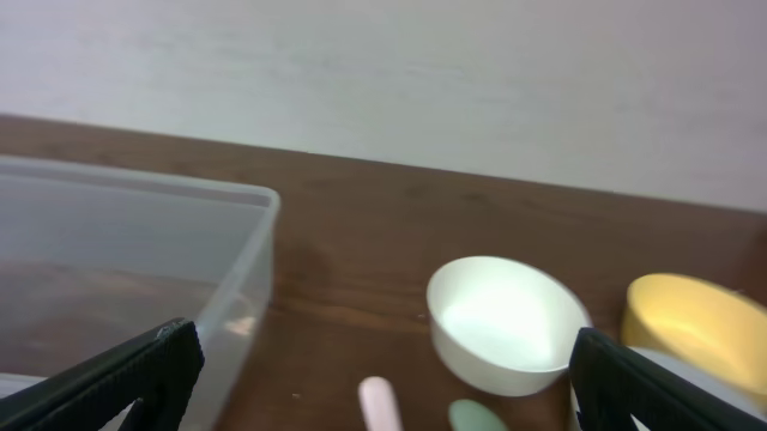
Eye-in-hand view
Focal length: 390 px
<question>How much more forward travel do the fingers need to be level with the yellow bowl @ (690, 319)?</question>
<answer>205 millimeters.</answer>
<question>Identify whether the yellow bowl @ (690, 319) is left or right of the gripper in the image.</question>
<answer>Right.</answer>
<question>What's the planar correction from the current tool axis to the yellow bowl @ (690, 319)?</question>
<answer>277 millimeters to the right, 158 millimeters down.</answer>
